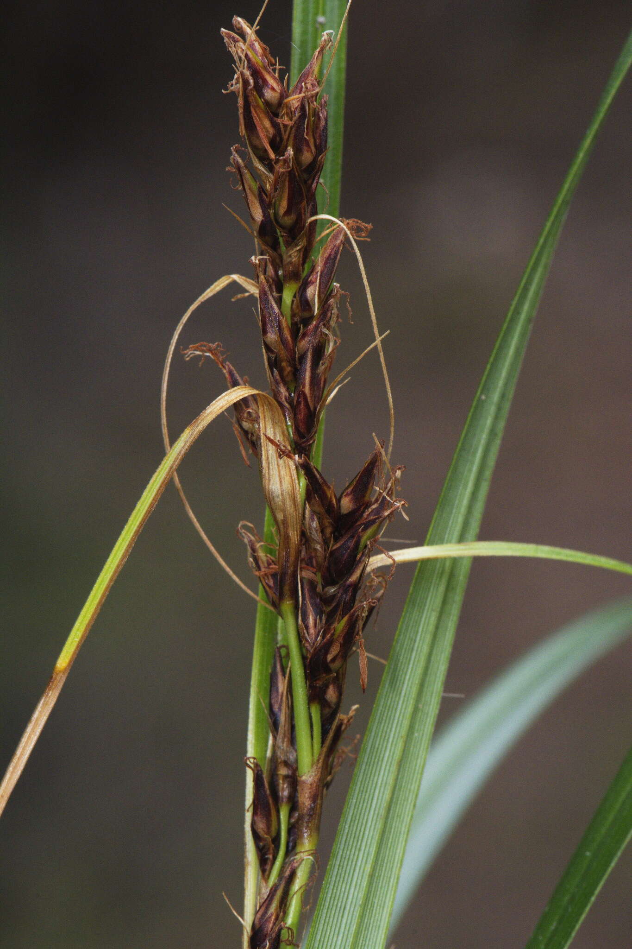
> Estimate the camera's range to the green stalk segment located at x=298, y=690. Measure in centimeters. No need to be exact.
Somewhere near 9 cm.
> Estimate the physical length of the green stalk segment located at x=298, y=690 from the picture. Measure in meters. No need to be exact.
Around 0.02 m, longest side.
